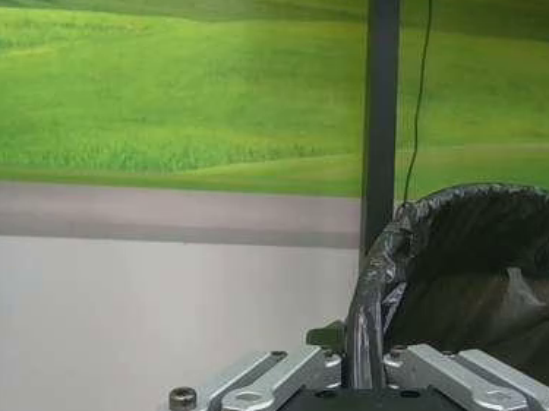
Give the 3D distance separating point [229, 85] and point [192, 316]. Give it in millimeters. ~385 millimeters
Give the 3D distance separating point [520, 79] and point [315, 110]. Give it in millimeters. ~375 millimeters
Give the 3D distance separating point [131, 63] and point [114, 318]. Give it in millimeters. ~415 millimeters
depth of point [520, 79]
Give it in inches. ~39.1 inches
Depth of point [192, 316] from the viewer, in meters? ~0.938 meters
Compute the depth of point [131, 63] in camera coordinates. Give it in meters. ~0.973 meters
